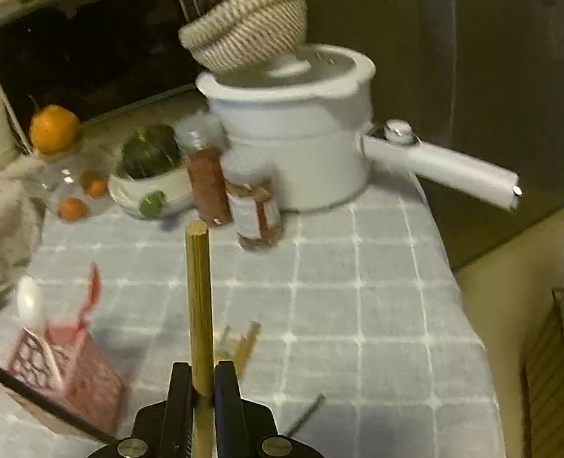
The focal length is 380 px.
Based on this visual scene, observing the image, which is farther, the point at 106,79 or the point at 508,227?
the point at 508,227

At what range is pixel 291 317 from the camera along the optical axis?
39.4 centimetres

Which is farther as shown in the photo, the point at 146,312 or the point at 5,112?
the point at 5,112

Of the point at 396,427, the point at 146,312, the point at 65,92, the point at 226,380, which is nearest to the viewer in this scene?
the point at 226,380

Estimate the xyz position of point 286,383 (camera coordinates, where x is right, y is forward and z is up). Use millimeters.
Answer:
(7, 335, -142)

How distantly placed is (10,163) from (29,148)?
8.4 cm

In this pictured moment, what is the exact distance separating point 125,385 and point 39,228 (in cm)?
45.1

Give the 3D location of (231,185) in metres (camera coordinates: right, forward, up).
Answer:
(-0.055, 0.421, 0.048)

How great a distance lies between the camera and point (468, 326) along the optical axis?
35.8 cm

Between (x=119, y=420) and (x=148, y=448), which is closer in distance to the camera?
(x=148, y=448)

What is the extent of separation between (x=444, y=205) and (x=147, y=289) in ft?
1.742

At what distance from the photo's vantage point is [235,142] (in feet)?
1.516

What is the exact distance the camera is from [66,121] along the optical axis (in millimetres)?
489

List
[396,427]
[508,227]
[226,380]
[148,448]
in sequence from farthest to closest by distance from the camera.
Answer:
[508,227] → [396,427] → [226,380] → [148,448]

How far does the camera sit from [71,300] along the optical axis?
433 millimetres

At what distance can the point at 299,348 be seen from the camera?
364 millimetres

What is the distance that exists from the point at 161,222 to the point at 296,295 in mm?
243

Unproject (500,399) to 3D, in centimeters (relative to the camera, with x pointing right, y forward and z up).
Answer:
(42.9, 58.0, -29.4)

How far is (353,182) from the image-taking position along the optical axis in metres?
0.513

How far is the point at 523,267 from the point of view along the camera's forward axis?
0.819 m

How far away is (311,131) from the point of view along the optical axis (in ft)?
1.418

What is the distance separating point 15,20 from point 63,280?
0.436 metres

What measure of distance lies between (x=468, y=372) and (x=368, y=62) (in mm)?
384
